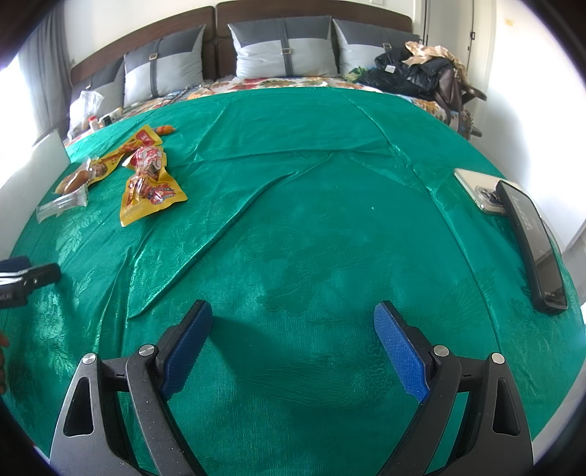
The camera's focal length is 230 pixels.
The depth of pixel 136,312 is 11 cm.
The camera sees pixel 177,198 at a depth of 18 cm.
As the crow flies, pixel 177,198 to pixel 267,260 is 10 cm.
